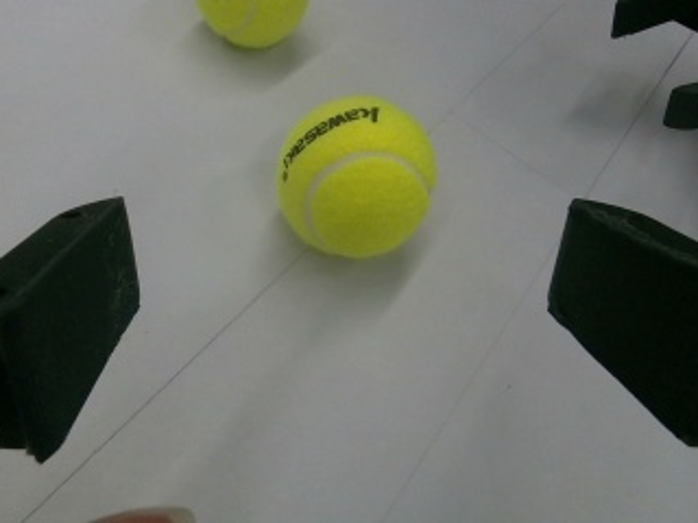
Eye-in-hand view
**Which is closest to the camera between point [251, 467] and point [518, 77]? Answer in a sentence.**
Point [251, 467] sits closer.

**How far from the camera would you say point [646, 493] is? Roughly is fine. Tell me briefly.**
0.20 m from the camera.

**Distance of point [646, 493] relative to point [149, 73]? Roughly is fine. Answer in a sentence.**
They're about 0.31 m apart.

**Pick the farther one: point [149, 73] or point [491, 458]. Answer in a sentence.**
That's point [149, 73].

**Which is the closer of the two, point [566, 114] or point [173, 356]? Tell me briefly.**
Point [173, 356].

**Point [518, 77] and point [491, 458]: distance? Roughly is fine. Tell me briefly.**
0.25 m

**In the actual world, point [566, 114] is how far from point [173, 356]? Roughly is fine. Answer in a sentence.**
That's roughly 0.28 m.

